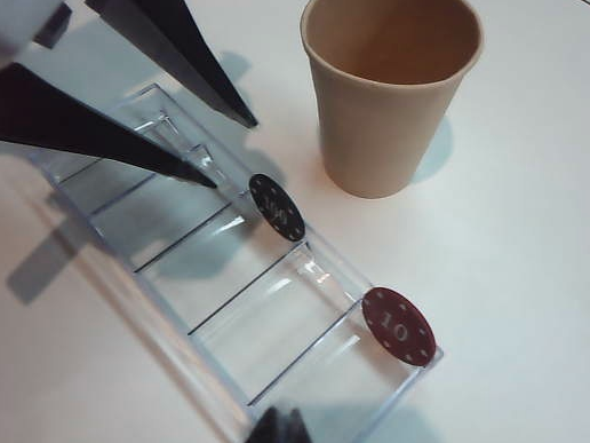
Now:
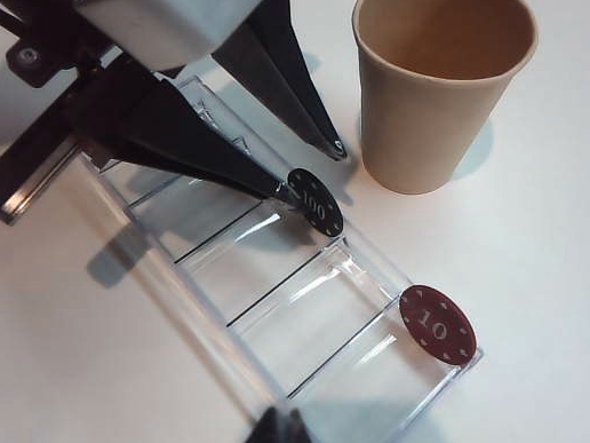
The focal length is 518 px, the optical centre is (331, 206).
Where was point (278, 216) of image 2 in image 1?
[241, 223]
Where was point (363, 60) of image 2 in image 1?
[313, 67]
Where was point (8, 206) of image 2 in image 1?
moved
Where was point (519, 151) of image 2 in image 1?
[478, 151]
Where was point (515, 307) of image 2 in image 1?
[475, 304]
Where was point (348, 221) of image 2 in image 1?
[309, 225]
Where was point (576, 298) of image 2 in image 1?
[535, 293]
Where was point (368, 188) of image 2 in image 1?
[330, 193]
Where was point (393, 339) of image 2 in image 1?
[357, 340]
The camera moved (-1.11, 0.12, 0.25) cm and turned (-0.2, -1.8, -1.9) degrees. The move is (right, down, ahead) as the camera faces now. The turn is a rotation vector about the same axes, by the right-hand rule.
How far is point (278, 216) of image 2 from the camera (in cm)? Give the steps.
Match in image 1: (241, 223)
Lens distortion: small
Corrected for the turn = (241, 223) rotated by (0.2, 1.8, 1.9) degrees = (257, 218)
Shift in x = 257 - 278 = -21 px
Pixels from centre = 257 - 331 = -74 px
Depth = (focal length × move right - pixels from centre × move ahead) / shift = (518 × (-1.11) - (-74) × 0.25) / (-21) = (-574.98 - (-18.5)) / (-21) = -556.48 / (-21) = 26.5 cm
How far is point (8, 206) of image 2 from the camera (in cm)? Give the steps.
Match in image 1: it moved, so can't triangulate
Depth ≈ 17.0 cm
